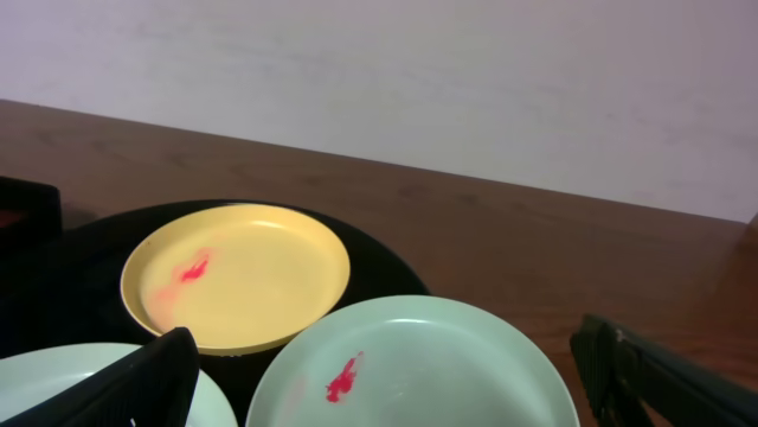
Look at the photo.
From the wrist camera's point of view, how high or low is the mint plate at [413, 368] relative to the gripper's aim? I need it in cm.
The TCP, moving up or down in the tool frame to center on the mint plate at [413, 368], needs to go 14.5 centimetres down.
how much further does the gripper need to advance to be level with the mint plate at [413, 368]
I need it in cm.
The forward distance from the fingertips along the approach axis to the mint plate at [413, 368] is 13.3 centimetres.
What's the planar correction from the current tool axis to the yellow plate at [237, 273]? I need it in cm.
The alignment correction needed for the yellow plate at [237, 273] in gripper coordinates is 12.5 centimetres left and 12.1 centimetres down.
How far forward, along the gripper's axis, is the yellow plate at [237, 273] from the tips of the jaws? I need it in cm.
The gripper's remaining advance to be level with the yellow plate at [237, 273] is 21.6 centimetres.
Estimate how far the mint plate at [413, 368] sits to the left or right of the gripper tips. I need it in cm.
The horizontal offset in the image from the tool tip to the mint plate at [413, 368] is 2.7 centimetres right.
